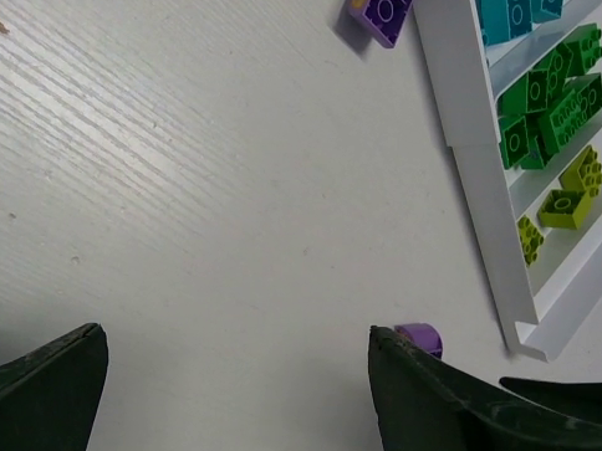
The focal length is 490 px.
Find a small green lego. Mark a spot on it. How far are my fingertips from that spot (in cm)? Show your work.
Where the fingertips would meet: pixel (235, 336), depth ≈ 14.9 cm
Small green lego: pixel (526, 96), depth ≈ 37.3 cm
Ahead = object depth - fingertip depth = 37.3 - 14.9 = 22.4 cm
Right of the fingertips ≈ 21.7 cm
Down from the fingertips ≈ -16.0 cm
Total distance = √(ahead² + right² + down²) = √(22.4² + 21.7² + (-16.0)²) = 35.1 cm
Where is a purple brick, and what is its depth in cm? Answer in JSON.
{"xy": [379, 3], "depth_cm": 29.2}
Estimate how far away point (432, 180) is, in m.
0.370
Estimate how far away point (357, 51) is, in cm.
31.0
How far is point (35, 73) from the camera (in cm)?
21.4
